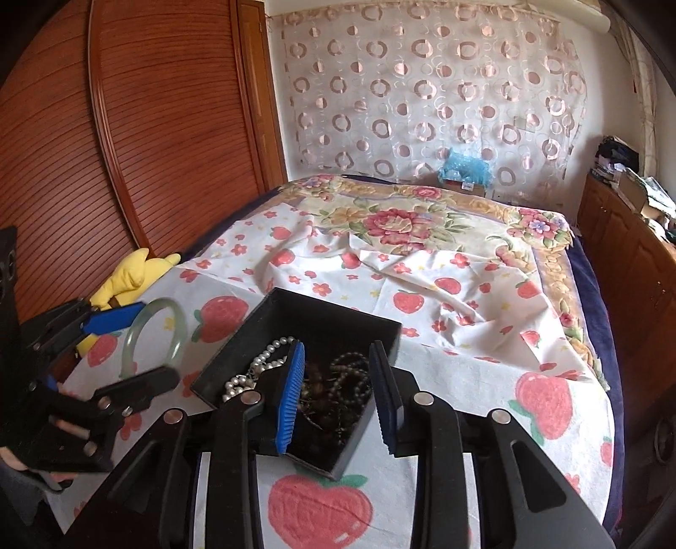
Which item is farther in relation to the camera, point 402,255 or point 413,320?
point 402,255

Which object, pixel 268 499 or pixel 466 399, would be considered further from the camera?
pixel 466 399

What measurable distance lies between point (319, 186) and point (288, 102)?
46.28 inches

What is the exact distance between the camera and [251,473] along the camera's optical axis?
0.162 ft

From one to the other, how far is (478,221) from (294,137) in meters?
1.724

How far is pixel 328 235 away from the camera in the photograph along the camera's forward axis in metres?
0.958

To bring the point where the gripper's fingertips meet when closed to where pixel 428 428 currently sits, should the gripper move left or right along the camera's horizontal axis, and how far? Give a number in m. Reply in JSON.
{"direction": "right", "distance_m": 0.026}

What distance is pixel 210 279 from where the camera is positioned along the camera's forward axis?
1.211 ft

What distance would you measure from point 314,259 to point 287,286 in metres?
0.173

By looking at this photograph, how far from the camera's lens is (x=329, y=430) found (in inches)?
7.05

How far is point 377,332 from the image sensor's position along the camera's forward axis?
8.30 inches

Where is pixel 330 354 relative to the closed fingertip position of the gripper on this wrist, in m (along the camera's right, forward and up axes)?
(-0.008, 0.118, -0.031)

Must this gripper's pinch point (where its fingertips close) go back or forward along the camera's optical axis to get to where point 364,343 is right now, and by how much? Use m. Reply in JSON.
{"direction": "forward", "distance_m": 0.096}

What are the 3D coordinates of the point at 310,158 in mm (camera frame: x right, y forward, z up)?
(-232, 2050, 1089)

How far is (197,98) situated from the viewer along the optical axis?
731mm

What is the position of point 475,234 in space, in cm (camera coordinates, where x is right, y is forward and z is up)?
(53.3, 88.8, 19.2)

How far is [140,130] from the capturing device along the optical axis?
57.8 centimetres

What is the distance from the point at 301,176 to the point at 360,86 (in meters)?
0.980

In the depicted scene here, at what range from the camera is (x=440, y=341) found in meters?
0.545

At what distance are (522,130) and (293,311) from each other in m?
1.924

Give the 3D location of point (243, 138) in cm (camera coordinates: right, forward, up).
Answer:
(-44.8, 104.1, 69.7)

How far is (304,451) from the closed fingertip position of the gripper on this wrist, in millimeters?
109

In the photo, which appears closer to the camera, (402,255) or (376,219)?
(402,255)

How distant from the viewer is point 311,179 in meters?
1.336

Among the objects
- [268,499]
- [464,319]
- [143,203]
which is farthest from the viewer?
[143,203]

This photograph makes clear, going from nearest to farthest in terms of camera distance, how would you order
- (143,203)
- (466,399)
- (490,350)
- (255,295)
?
(466,399)
(255,295)
(490,350)
(143,203)

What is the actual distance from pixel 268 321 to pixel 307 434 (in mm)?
114
